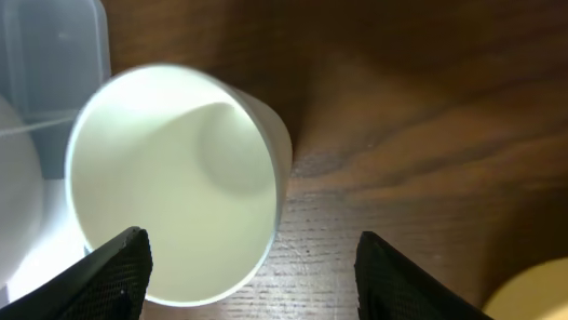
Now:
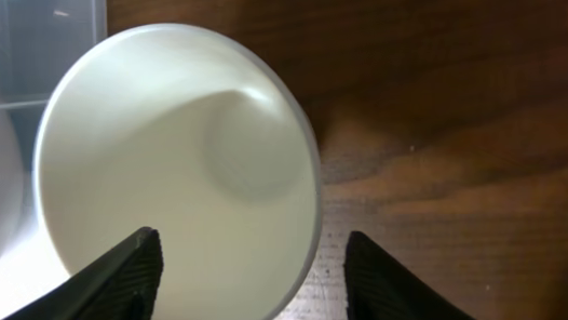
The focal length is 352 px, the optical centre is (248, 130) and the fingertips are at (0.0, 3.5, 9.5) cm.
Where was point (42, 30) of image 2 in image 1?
[53, 56]
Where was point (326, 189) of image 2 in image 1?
[303, 182]
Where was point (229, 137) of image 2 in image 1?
[219, 142]
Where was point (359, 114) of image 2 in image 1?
[325, 119]
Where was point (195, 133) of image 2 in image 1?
[190, 140]
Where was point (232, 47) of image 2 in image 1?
[213, 80]
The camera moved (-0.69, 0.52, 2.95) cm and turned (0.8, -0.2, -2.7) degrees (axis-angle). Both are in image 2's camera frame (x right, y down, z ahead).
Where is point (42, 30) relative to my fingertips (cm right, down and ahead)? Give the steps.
Same point in image 1: (53, 56)
Lens distortion: small
Without the rotation = (53, 56) rotated by (-0.8, 0.2, 2.7) degrees = (59, 52)
Shift in y = 52 - 30 = 22 px
Pixels from centre = 52 - 130 = -78 px
Depth = (focal length * move down - pixels from centre * move ahead) / shift = (352 * 0.52 - (-78) * 2.95) / 22 = (183.04 - (-230.1)) / 22 = 413.14 / 22 = 18.8 cm
Right of the camera = (x - centre x) * depth / focal length = (42 - 248) * 18.8 / 352 = -11.0 cm
Down from the camera = (y - centre y) * depth / focal length = (30 - 130) * 18.8 / 352 = -5.3 cm
From the fingertips = (right, down, depth) - fingertips = (-11.0, -5.3, 18.8) - (0.0, 3.5, 9.5) = (-11.0, -8.8, 9.3) cm
Between the fingers? no
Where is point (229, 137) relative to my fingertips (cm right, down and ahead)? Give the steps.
Same point in image 1: (219, 142)
Lens distortion: small
Without the rotation = (219, 142) rotated by (-0.8, 0.2, 2.7) degrees = (220, 146)
Shift in x = 220 - 229 = -9 px, too small to triangulate
Depth ≈ 16.1 cm
Right of the camera = (x - centre x) * depth / focal length = (229 - 248) * 16.1 / 352 = -0.9 cm
Down from the camera = (y - centre y) * depth / focal length = (137 - 130) * 16.1 / 352 = 0.3 cm
From the fingertips = (right, down, depth) - fingertips = (-0.9, 0.3, 16.1) - (0.0, 3.5, 9.5) = (-0.9, -3.2, 6.6) cm
Between the fingers? no
